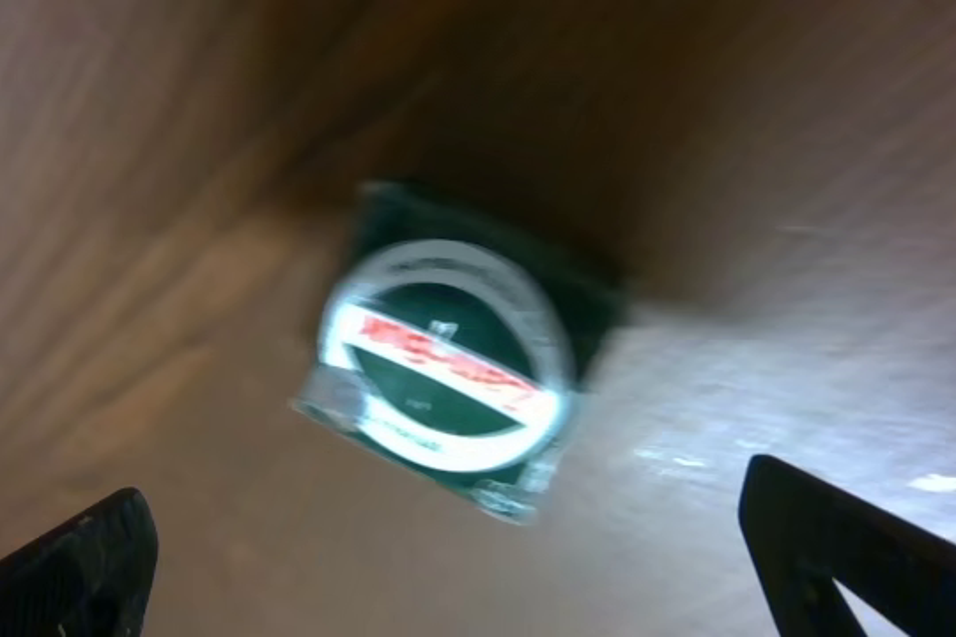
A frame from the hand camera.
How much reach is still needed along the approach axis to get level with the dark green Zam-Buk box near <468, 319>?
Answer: Roughly 4.2 cm.
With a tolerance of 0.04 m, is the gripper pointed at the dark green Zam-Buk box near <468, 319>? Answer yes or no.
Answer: Yes.
